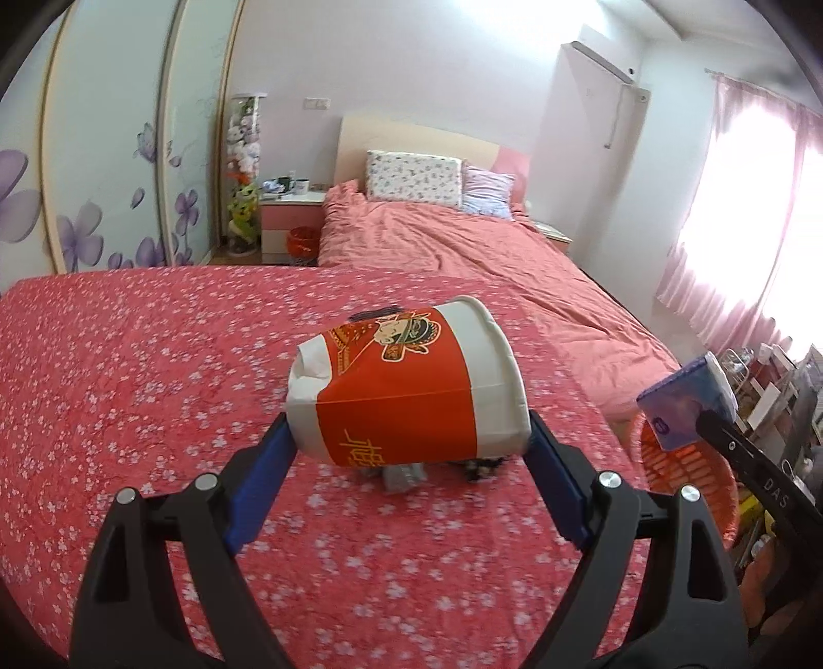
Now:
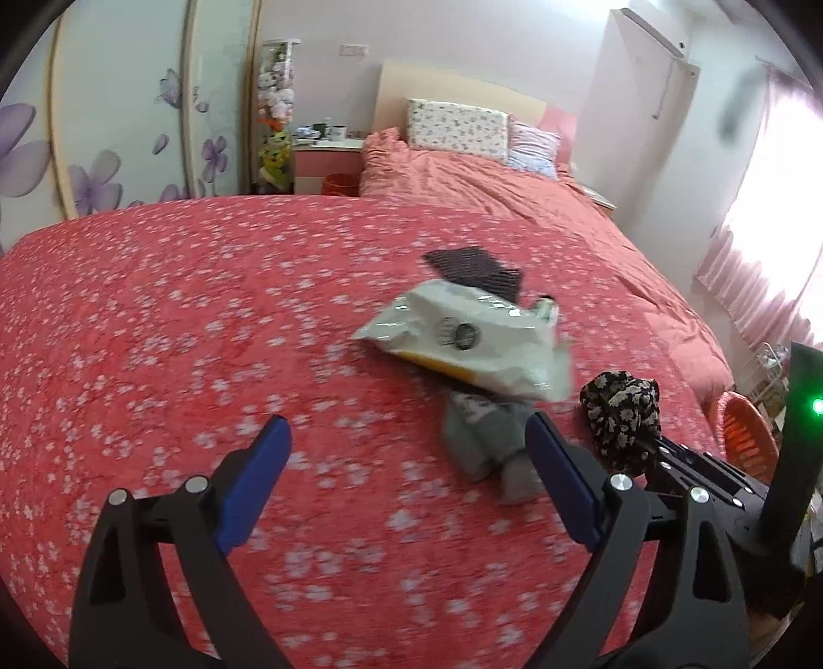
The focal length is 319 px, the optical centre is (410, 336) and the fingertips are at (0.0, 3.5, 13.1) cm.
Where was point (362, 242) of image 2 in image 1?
[303, 308]
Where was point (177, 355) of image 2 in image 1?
[169, 395]
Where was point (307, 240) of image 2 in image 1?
[262, 308]
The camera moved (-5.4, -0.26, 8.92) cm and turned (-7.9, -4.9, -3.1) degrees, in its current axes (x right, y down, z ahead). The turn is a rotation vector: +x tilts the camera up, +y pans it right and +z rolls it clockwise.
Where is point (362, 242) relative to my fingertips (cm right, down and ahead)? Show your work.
Match in image 1: (303, 308)
Lens distortion: too large to triangulate
Estimated depth ≈ 31.6 cm
Right of the camera ≈ -4.9 cm
Down from the camera ≈ -9.7 cm
From the fingertips = (right, down, depth) - fingertips = (-4.9, -9.7, 31.6) - (0.0, 3.5, 13.1) = (-4.9, -13.2, 18.5) cm
Is that point where the fingertips would close? no
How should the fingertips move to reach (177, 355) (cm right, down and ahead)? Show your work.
Match in image 1: (169, 395)
Lens distortion: too large to triangulate
Estimated depth ≈ 17.9 cm
Right of the camera ≈ -16.4 cm
Down from the camera ≈ 1.3 cm
From the fingertips = (right, down, depth) - fingertips = (-16.4, 1.3, 17.9) - (0.0, 3.5, 13.1) = (-16.4, -2.2, 4.8) cm
Is that point where the fingertips would close? no
